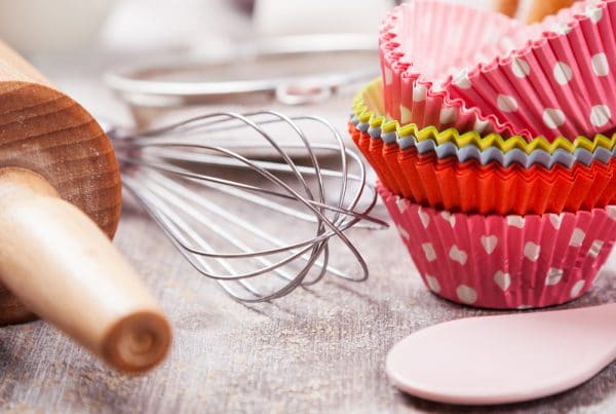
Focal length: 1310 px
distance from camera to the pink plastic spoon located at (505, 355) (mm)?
The camera is 357 mm from the pink plastic spoon located at (505, 355).
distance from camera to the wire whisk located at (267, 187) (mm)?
The camera is 506 mm from the wire whisk located at (267, 187).
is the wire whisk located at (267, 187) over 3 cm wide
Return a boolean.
True
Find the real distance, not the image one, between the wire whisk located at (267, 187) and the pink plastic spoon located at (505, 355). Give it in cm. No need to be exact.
It's about 17 cm.
